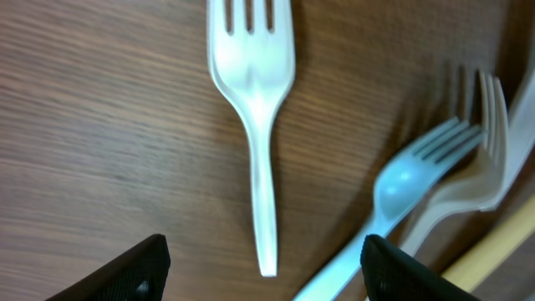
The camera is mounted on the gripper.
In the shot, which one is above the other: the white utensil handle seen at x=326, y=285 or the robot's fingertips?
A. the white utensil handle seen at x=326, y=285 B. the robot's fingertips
B.
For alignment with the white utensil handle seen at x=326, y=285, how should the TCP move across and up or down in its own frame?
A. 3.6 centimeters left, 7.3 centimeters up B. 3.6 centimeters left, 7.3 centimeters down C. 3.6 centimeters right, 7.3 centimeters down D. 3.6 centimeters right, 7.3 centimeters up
C.
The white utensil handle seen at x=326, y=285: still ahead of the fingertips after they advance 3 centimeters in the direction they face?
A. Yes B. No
A.
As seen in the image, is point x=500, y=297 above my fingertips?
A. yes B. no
B.
